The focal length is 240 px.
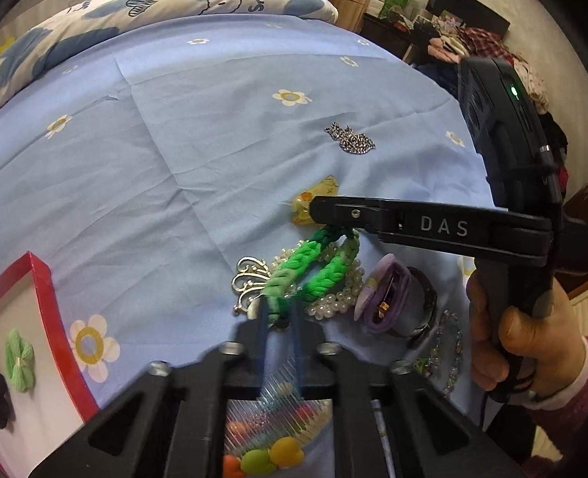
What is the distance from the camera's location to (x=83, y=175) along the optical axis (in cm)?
14.9

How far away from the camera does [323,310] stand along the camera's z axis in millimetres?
139

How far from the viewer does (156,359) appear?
108 mm

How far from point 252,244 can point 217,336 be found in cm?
6.5

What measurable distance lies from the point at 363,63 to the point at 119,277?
2.109 feet

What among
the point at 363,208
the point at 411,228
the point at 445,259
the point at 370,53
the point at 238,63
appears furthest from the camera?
the point at 370,53

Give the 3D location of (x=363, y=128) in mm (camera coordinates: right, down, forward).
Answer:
(93, -145, 276)

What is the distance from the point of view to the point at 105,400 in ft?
0.27

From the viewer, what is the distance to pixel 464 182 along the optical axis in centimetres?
27.9

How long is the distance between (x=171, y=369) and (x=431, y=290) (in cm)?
18.6

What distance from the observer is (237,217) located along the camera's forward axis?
16.8 centimetres

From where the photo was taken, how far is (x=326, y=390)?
0.215ft

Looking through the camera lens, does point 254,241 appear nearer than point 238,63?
Yes

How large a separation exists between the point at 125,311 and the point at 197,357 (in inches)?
2.20

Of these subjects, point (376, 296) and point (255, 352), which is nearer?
point (255, 352)

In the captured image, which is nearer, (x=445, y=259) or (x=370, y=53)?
(x=445, y=259)

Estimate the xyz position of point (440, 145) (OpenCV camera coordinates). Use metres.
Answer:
(0.221, -0.140, 0.284)

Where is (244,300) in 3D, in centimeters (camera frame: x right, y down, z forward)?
(-3.0, 3.8, 14.0)

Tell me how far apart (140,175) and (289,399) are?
202 mm

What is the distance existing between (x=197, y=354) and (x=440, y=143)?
391 mm

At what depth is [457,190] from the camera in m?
0.26

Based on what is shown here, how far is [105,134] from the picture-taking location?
0.576 ft

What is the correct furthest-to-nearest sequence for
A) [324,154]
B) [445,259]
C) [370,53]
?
[370,53], [324,154], [445,259]
